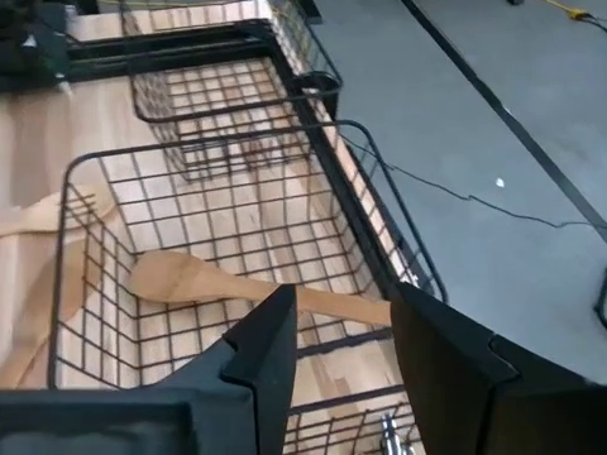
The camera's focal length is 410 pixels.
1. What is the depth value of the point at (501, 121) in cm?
199.5 cm
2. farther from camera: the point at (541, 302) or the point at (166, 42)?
the point at (541, 302)
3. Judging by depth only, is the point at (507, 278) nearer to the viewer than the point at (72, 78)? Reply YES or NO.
NO
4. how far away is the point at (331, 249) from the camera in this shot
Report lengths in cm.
47.1 cm
